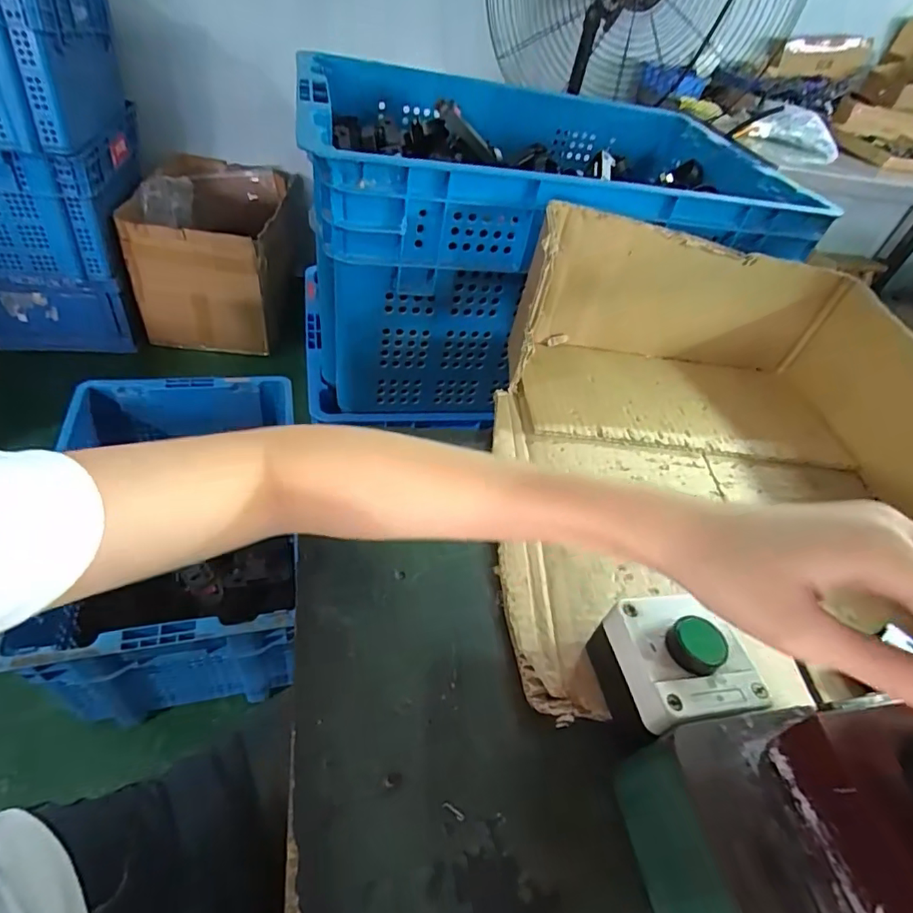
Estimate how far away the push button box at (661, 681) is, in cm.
29.4
